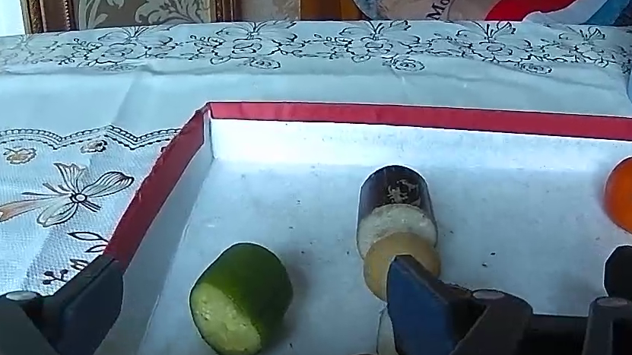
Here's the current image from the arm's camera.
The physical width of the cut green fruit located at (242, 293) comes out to 4.0 centimetres.
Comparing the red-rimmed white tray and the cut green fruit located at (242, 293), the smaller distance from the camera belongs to the cut green fruit.
